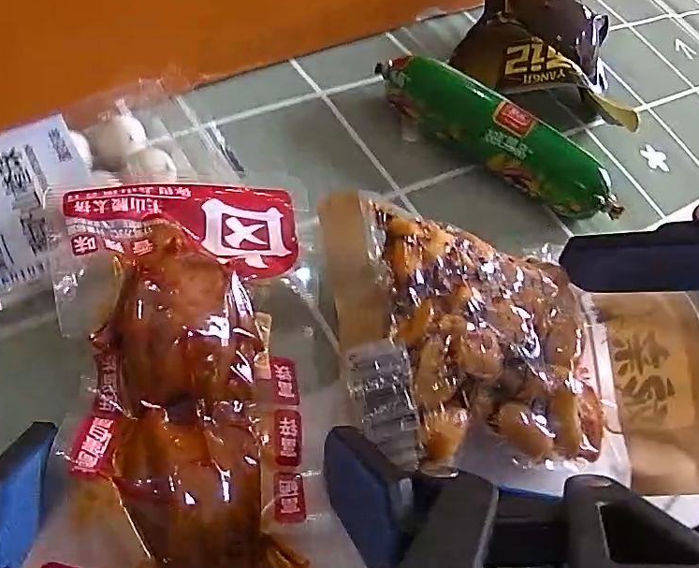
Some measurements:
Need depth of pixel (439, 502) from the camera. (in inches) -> 3.8 inches.
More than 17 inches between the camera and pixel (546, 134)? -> No.
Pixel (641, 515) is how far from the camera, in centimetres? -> 9.0 centimetres.
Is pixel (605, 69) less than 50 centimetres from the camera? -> Yes.
